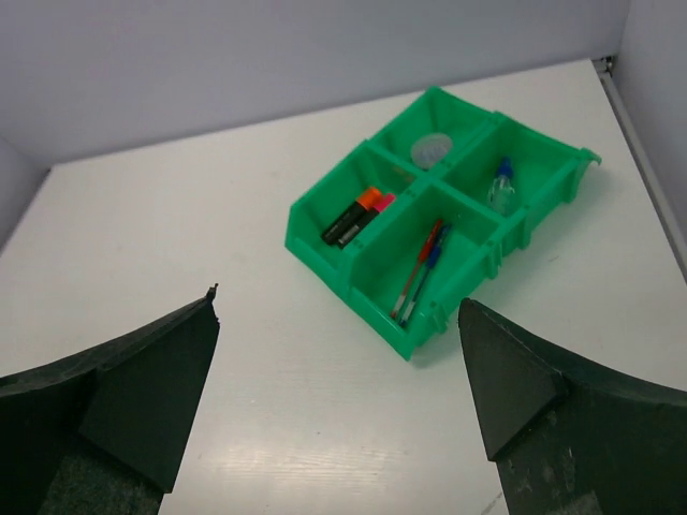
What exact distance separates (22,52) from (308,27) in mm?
510

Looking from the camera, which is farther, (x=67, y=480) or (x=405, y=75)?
(x=405, y=75)

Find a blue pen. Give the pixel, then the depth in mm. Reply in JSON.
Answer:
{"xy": [433, 256], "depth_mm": 526}

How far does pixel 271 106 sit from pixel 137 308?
0.43 m

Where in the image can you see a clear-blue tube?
(500,188)

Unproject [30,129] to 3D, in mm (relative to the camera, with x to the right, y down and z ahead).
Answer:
(-684, -266, 883)

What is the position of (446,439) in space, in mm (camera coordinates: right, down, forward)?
(94, 187, 425)

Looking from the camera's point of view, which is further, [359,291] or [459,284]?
[359,291]

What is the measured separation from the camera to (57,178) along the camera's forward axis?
0.90m

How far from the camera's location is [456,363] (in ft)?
1.52

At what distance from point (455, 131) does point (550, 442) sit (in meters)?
0.62

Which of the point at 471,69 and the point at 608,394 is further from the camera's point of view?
the point at 471,69

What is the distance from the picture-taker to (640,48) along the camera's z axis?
581 millimetres

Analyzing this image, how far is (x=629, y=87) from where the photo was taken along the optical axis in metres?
0.62

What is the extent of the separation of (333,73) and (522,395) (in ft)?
2.38

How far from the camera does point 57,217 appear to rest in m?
0.82

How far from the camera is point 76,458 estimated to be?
0.07m

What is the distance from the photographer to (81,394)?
0.08m

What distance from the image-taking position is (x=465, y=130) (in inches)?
25.02
